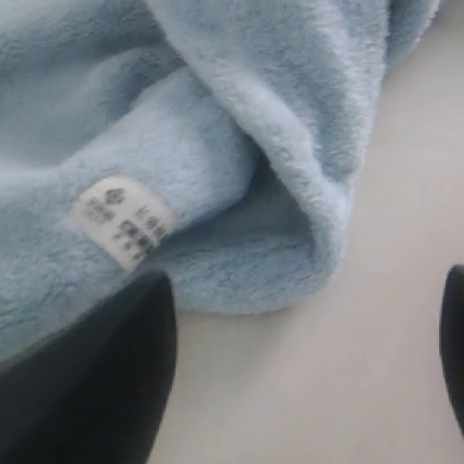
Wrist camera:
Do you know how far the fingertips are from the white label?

Something like 84 millimetres.

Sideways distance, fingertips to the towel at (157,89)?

I'd say 58 millimetres to the left.

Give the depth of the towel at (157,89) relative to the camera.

It's roughly 217 millimetres from the lens.

